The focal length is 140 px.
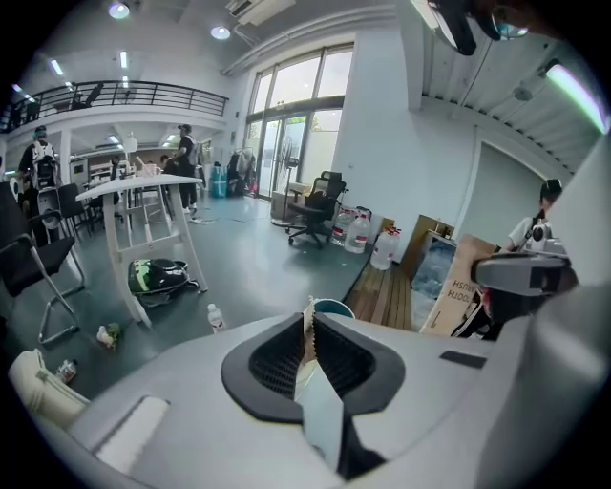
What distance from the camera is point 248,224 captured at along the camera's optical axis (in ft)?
6.831

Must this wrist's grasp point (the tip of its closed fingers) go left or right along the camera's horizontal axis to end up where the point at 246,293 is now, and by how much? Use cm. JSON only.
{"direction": "left", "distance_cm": 42.1}

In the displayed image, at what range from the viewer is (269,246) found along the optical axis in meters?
1.605

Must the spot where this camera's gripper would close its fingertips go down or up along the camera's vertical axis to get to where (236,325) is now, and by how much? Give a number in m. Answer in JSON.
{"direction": "down", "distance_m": 0.411}

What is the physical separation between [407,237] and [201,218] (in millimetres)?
3283

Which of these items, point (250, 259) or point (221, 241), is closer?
point (250, 259)

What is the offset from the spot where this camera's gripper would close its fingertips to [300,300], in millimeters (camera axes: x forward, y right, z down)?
(859, -50, 356)

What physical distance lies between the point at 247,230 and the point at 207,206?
153.3 cm

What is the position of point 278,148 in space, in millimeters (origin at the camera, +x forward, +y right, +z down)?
(3209, -701, -2353)

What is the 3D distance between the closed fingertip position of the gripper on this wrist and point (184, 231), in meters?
0.847

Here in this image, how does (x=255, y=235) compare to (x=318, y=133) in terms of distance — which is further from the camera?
(x=318, y=133)

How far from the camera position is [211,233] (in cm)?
161.3

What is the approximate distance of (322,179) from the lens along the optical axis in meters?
2.084

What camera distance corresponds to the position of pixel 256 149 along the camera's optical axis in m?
3.580

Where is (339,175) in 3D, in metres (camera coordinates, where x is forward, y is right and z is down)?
(1.966, 0.483, -0.980)

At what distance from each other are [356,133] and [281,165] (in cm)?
196.6

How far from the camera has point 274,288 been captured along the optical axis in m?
1.029

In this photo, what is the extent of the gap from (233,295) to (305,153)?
10.205ft

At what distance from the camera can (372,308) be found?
1.101 m

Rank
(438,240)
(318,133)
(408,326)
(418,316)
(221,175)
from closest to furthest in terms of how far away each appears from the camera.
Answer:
(408,326), (418,316), (438,240), (318,133), (221,175)

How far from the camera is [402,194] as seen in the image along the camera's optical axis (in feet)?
6.217

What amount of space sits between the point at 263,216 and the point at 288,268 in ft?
5.270

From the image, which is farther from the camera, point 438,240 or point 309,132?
point 309,132

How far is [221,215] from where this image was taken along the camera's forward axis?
7.413ft

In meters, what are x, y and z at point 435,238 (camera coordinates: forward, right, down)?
(1.423, 1.596, -0.048)

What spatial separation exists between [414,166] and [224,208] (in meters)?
3.417

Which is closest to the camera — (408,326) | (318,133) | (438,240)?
(408,326)
